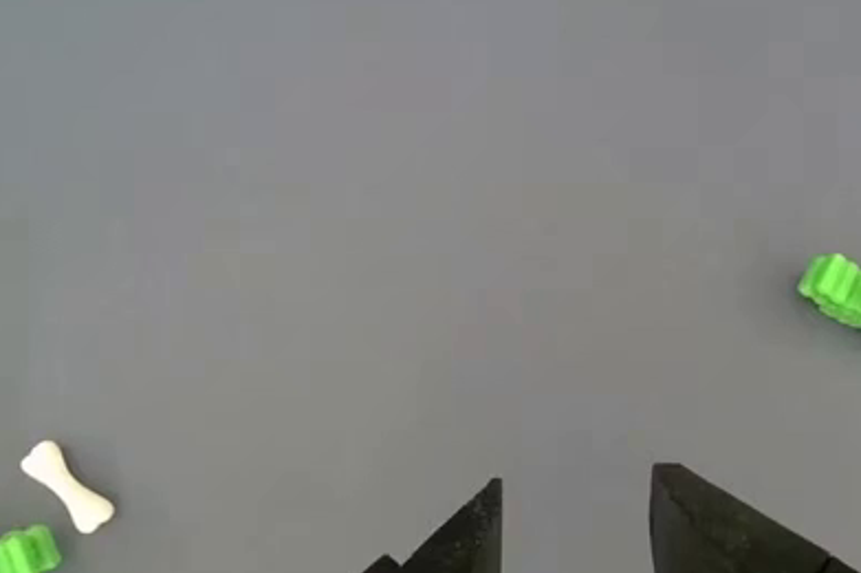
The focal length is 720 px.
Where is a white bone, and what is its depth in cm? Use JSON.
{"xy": [64, 483], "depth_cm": 17.3}
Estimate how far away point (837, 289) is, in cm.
17.3
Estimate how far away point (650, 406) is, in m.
0.18
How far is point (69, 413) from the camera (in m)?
0.18
